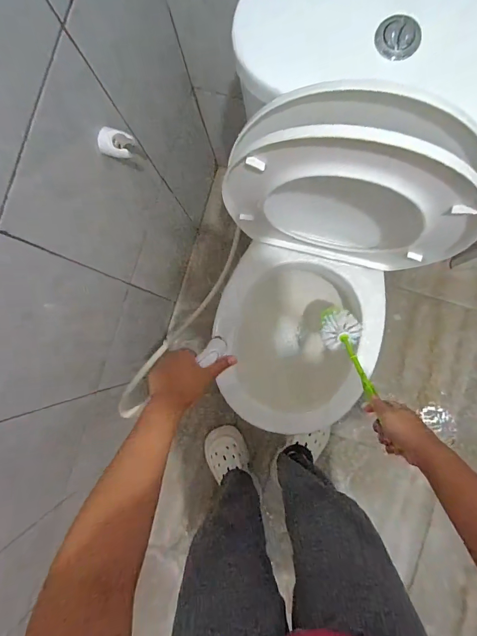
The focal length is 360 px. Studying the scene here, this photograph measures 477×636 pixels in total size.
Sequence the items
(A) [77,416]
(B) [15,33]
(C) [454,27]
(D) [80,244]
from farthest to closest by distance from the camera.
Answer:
(A) [77,416] > (D) [80,244] > (C) [454,27] > (B) [15,33]

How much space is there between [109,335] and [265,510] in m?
0.709

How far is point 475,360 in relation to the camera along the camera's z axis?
1116 millimetres

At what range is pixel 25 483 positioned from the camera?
0.614 m

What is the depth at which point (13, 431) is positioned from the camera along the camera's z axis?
1.811ft

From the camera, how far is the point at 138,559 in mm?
333

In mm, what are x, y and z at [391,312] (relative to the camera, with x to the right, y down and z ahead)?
(486, -18, 1133)

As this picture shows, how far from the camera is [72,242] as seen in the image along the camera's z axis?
565 millimetres

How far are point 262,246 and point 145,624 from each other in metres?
1.118

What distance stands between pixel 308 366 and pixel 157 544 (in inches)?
30.03

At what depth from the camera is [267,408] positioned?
2.555 feet

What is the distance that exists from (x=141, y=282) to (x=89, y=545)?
611mm

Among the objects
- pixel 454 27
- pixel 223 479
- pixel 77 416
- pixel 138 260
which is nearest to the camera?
pixel 454 27

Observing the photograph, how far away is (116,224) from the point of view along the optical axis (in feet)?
2.213

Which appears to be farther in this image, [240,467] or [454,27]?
[240,467]

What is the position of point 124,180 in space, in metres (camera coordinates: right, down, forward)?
(-0.211, -0.255, 0.661)

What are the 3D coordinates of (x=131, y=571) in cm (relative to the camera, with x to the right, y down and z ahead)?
(-9.7, 22.9, 32.3)

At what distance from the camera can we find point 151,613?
1.047 m

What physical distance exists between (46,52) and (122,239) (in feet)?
1.113

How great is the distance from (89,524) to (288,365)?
23.77 inches

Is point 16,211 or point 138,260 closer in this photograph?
point 16,211

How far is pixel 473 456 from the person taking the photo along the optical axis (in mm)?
1060

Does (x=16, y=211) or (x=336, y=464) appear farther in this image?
(x=336, y=464)
